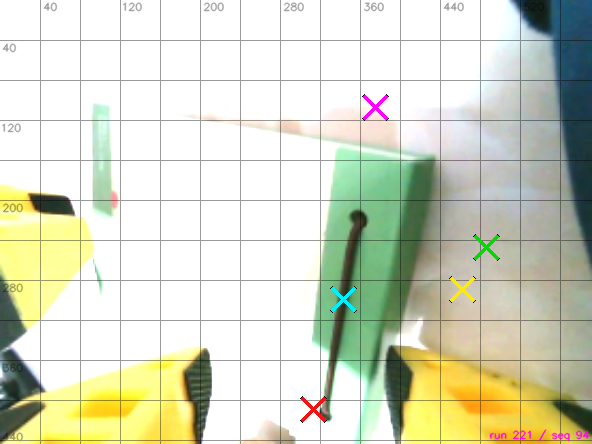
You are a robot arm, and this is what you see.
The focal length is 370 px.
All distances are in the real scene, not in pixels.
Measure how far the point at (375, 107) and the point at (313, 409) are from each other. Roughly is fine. approximately 9 cm
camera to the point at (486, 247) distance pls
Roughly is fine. approximately 9 cm
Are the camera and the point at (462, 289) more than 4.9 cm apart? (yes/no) yes
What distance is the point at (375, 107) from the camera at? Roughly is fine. approximately 9 cm
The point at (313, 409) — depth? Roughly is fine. approximately 10 cm
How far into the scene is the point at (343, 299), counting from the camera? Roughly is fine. approximately 9 cm
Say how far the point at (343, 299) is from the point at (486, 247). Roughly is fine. approximately 4 cm
